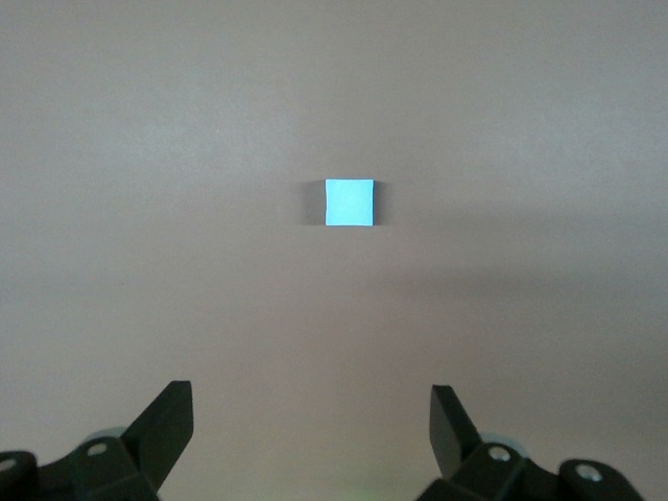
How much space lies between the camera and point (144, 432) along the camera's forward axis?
0.377ft

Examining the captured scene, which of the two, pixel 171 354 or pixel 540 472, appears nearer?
pixel 540 472

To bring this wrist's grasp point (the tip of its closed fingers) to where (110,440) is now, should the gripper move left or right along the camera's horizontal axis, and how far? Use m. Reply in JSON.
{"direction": "left", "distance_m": 0.052}

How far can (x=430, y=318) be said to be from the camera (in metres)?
0.610

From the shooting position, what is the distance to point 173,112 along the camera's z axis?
56.1 cm

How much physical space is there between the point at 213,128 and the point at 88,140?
0.180 meters

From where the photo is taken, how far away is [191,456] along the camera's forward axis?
0.657 meters

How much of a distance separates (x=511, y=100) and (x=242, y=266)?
1.466ft

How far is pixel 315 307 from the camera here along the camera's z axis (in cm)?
60.9

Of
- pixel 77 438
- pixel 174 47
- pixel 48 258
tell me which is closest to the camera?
pixel 174 47

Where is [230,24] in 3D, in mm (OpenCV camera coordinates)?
(-144, -310, 540)

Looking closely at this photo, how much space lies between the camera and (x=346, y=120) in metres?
0.561

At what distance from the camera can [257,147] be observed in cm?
56.9

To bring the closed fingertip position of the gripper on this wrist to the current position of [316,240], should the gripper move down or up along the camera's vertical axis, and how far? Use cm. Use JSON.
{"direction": "up", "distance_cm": 8.3}

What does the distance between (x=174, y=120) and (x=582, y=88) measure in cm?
56.6

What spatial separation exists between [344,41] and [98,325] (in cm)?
55.2

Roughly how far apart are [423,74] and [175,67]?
1.111 ft

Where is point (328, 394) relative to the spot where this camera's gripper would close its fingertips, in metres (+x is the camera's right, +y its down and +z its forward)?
(-0.004, 0.156, 0.469)

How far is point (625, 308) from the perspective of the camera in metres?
0.603

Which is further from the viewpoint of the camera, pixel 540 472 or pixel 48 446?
pixel 48 446

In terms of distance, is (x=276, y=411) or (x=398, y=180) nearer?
(x=398, y=180)

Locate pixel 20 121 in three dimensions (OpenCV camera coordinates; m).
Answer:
(-0.446, -0.188, 0.565)

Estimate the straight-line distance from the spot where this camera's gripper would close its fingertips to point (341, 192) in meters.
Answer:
0.381

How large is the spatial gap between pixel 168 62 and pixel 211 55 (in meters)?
0.060

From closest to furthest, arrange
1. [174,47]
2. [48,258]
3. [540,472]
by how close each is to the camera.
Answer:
[540,472] → [174,47] → [48,258]

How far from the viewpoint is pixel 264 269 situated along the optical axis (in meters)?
0.600

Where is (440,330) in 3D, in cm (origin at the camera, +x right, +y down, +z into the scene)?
(15.7, 11.4, 61.3)
